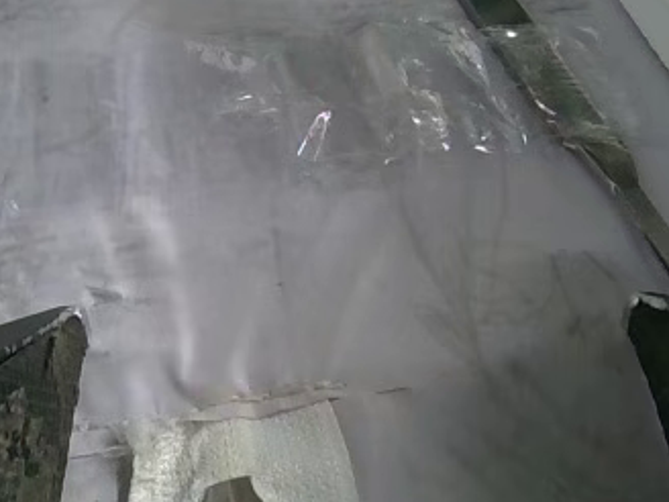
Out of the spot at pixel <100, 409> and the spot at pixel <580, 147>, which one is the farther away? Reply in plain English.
As for the spot at pixel <100, 409> and the spot at pixel <580, 147>, the farther away is the spot at pixel <580, 147>.

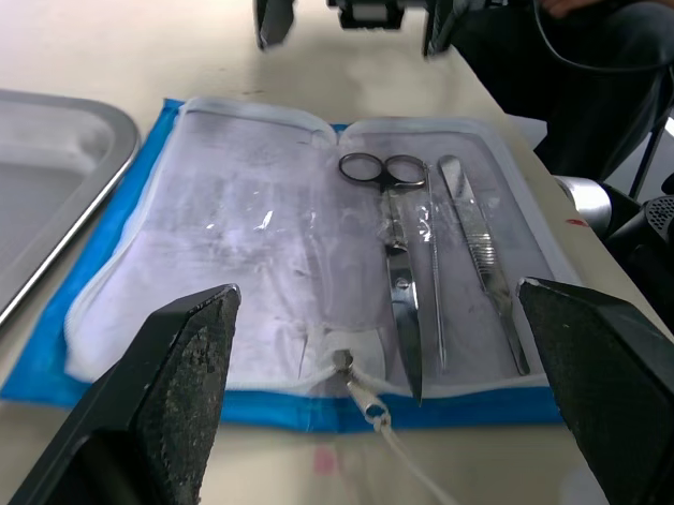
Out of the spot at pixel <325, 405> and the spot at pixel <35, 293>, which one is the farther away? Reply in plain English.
As for the spot at pixel <325, 405> and the spot at pixel <35, 293>, the farther away is the spot at pixel <35, 293>.

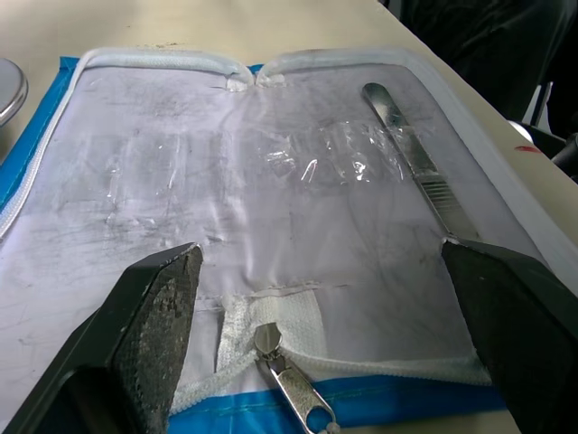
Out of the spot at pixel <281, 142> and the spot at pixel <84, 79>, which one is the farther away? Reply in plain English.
As for the spot at pixel <281, 142> and the spot at pixel <84, 79>, the farther away is the spot at pixel <84, 79>.

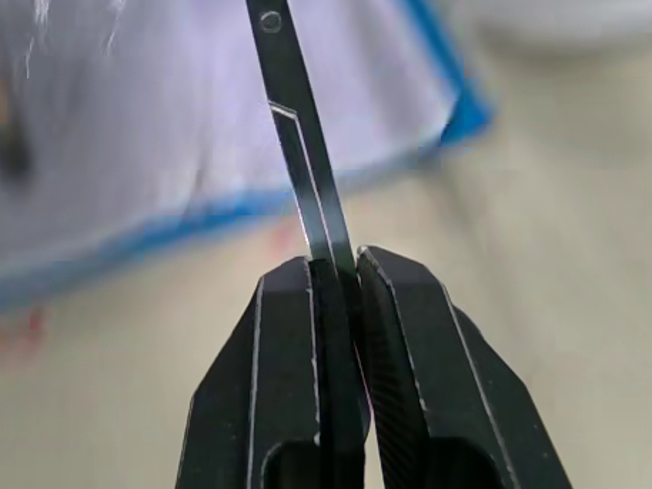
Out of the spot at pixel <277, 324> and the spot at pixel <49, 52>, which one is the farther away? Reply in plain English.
As for the spot at pixel <277, 324> and the spot at pixel <49, 52>, the farther away is the spot at pixel <49, 52>.

